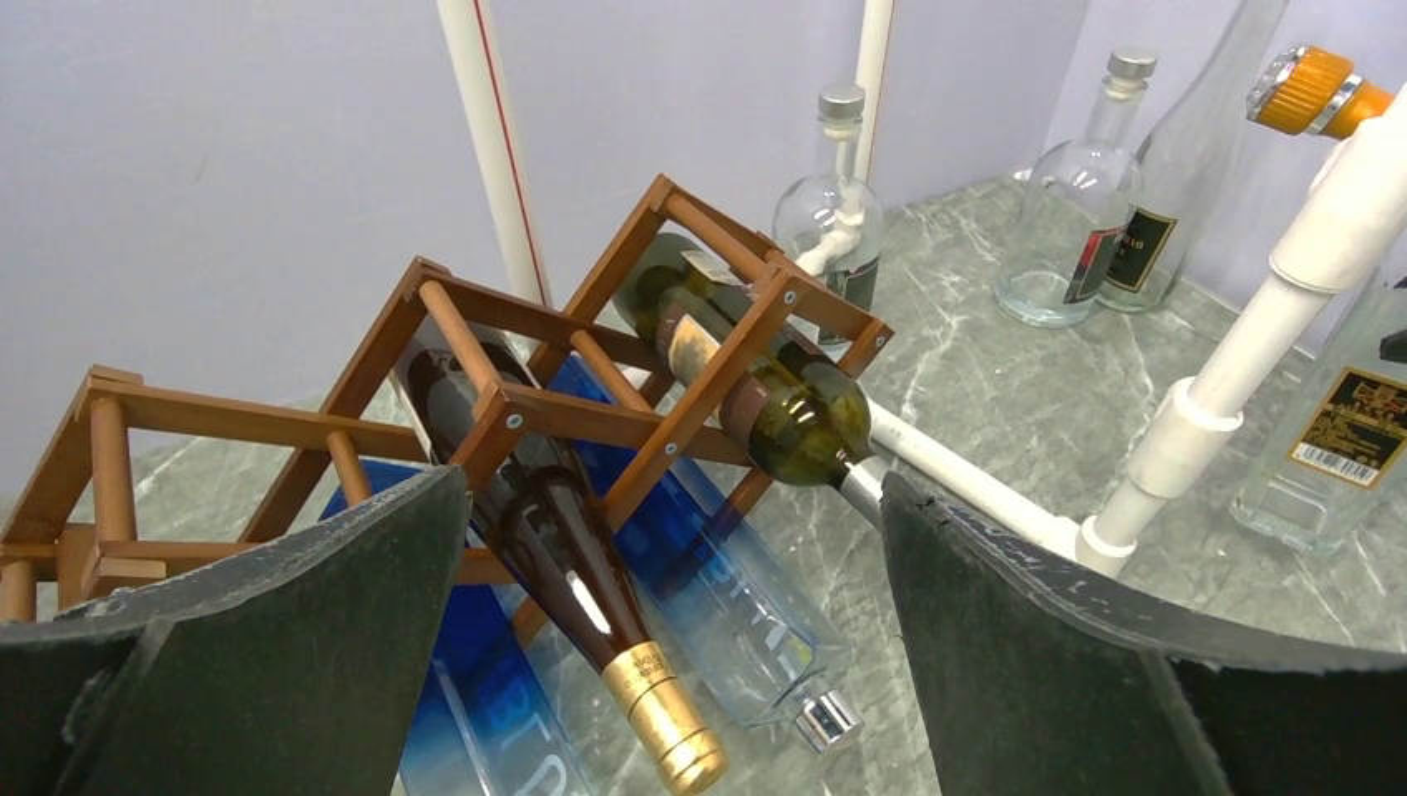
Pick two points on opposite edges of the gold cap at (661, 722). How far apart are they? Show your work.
Real span ~ 2.6 cm
Endpoints: (640, 735), (692, 704)
Span in pixels = sqrt((692 - 640)**2 + (735 - 704)**2) = 61 px
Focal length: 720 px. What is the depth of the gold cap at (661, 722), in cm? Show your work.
Distance from the camera = focal length * real span / span in pixels = 720 * 2.6 / 61 = 30.7 cm
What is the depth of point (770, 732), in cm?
43.6
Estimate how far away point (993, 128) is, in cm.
84.2
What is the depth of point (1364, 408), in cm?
40.9
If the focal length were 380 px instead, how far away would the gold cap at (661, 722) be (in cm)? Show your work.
Distance from the camera = focal length * real span / span in pixels = 380 * 2.6 / 61 = 16.2 cm
